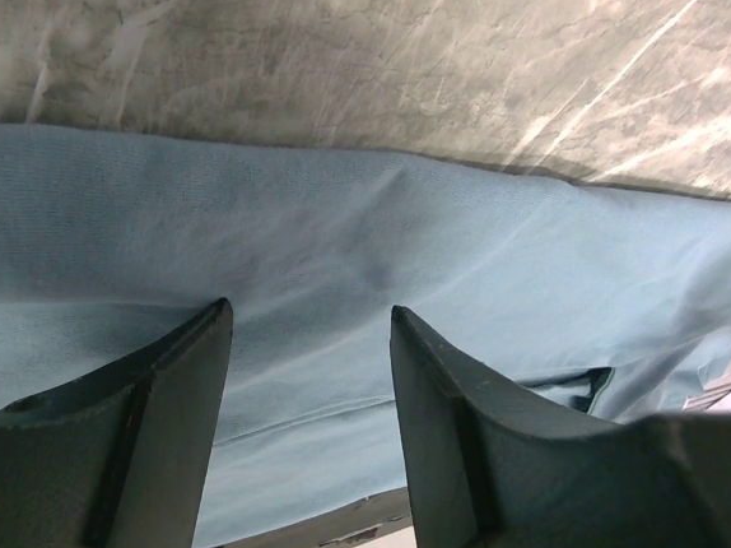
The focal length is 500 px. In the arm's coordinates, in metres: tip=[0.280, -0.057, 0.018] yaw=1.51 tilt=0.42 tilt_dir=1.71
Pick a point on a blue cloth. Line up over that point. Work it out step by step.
Blue cloth: at (73, 245)
Where the gripper would land: (298, 295)
Gap right in the image ~ -0.052 m
Gap up in the image ~ 0.042 m
Image right, in the arm's axes = (cos(yaw), sin(yaw)) = (cos(1.51), sin(1.51)) = (0.061, 0.998)
Image up, in the arm's axes = (-sin(yaw), cos(yaw)) = (-0.998, 0.061)
Move = gap right * image right + gap up * image up = -0.052 * (0.061, 0.998) + 0.042 * (-0.998, 0.061) = (-0.045, -0.049) m
Goal = tip + move = (0.280, -0.057) + (-0.045, -0.049) = (0.235, -0.106) m
Distance to move = sqrt((-0.045)**2 + (-0.049)**2) = 0.067 m
Lined up already (within 0.02 m)? 0.067 >= 0.02, so no
